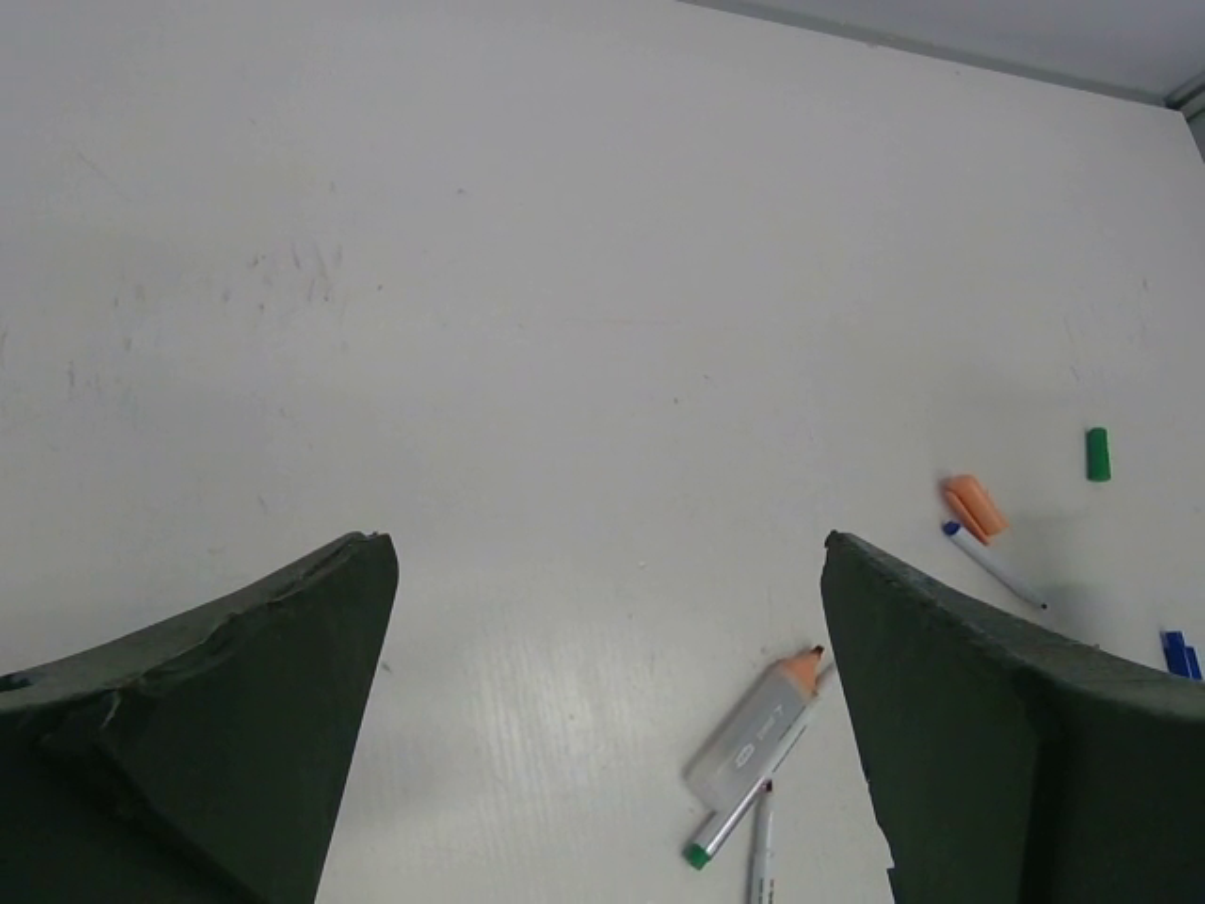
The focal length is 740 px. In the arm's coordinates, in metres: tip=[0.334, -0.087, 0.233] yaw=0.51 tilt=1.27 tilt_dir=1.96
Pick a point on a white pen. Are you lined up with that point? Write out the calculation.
White pen: at (951, 528)
Spot straight below the gripper: (439, 656)
Offset right in the picture: about 0.307 m
Offset up in the picture: about 0.092 m
Picture right, in the arm's axes = (cos(yaw), sin(yaw)) = (cos(0.51), sin(0.51)) = (0.873, 0.488)
Picture up, in the arm's axes = (-sin(yaw), cos(yaw)) = (-0.488, 0.873)
Move = offset right * picture right + offset up * picture up = 0.307 * (0.873, 0.488) + 0.092 * (-0.488, 0.873) = (0.223, 0.230) m
Target = tip + move = (0.334, -0.087) + (0.223, 0.230) = (0.557, 0.143) m
Distance to move = sqrt(0.223^2 + 0.230^2) = 0.320 m
Lined up (within 0.02 m)? 0.320 >= 0.02, so no
